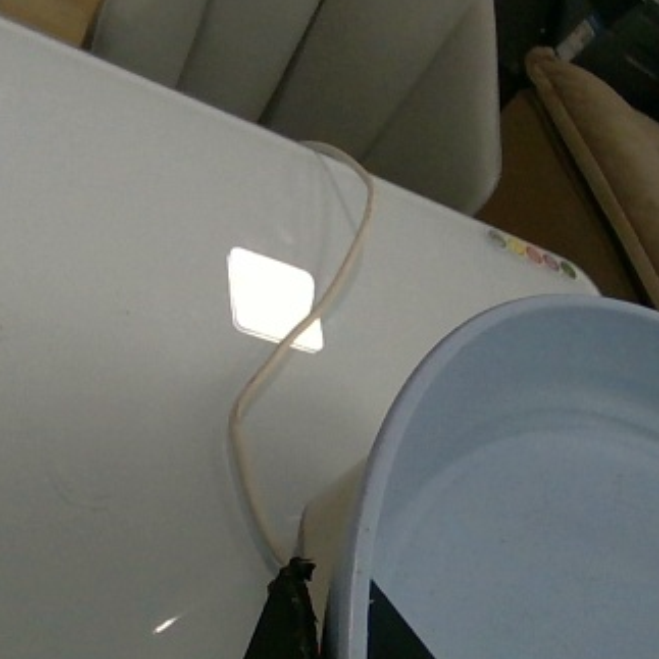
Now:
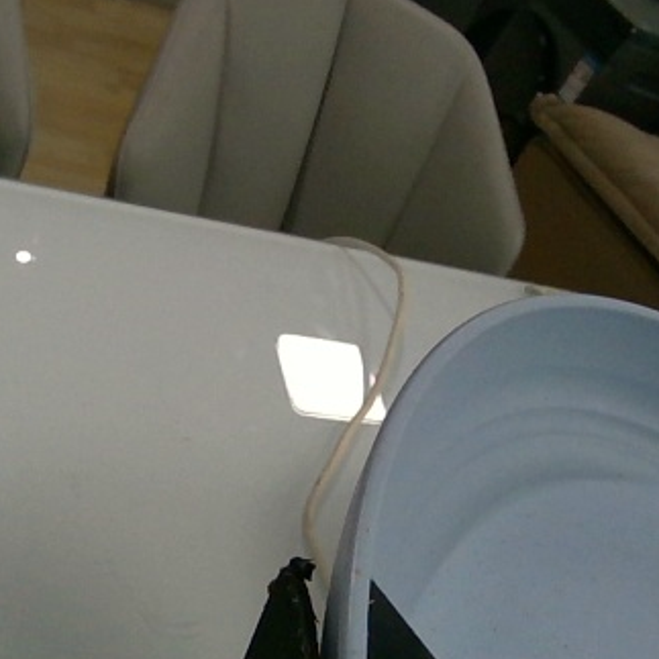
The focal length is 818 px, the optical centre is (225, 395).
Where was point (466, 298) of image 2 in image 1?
[431, 231]
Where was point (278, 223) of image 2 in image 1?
[255, 118]
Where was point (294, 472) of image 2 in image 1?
[230, 367]
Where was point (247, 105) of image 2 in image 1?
out of view
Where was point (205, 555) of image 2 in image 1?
[126, 432]
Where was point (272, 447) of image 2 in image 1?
[211, 338]
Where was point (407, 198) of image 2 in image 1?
[390, 119]
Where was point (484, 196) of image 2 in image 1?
[467, 131]
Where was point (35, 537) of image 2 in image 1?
out of view
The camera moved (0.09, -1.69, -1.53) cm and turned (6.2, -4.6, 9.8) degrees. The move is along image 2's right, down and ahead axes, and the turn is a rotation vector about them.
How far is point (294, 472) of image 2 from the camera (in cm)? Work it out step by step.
In image 1: (230, 367)
Lens distortion: small
Without the rotation = (230, 367) rotated by (-6.2, 4.6, -9.8) degrees = (298, 449)
Parallax in y = 449 − 472 = -23 px
Pixels from centre = 449 − 395 = 54 px
Depth = (focal length × move down − pixels from centre × move ahead) / parallax = (818 × (-1.69) − 54 × (-1.53)) / (-23) = (-1382.42 − (-82.62)) / (-23) = -1299.8 / (-23) = 56.5 cm
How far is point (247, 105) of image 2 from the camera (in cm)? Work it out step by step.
In image 1: out of view, so can't triangulate
Depth ≈ 84.7 cm
